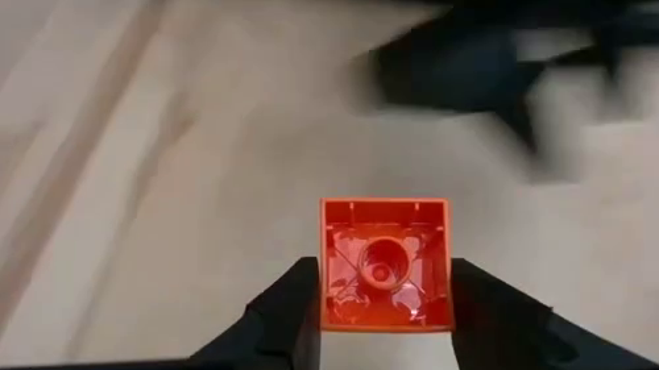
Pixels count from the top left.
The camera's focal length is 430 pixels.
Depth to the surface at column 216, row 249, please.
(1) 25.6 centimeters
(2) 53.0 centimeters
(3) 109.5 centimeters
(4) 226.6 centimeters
(1)
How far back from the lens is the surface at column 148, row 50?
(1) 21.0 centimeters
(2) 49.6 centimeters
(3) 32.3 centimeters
(3)
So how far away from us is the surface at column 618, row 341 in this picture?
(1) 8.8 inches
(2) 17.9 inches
(1)
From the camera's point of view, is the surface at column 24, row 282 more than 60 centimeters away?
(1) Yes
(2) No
(2)
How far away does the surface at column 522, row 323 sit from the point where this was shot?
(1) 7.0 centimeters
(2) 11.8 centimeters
(1)
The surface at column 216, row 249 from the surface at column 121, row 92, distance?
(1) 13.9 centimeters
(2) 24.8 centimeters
(1)
